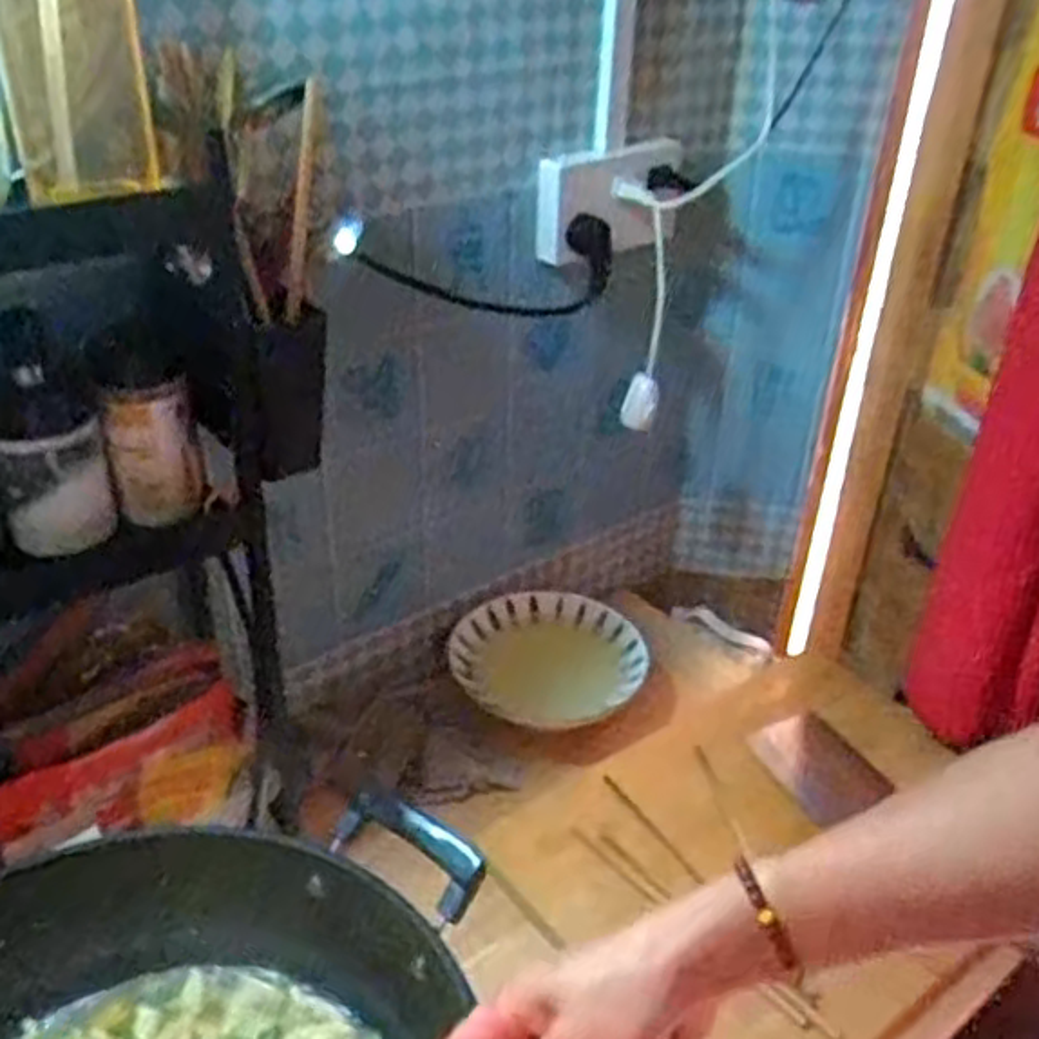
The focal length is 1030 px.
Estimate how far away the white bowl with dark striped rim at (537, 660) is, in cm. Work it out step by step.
Edge pixels: (446, 658), (650, 658)
Real span: about 20.8 cm
Span in pixels = 650 - 446 = 204 px
Distance from the camera = focal length * real span / span in pixels = 1030 * 20.8 / 204 = 105.0 cm
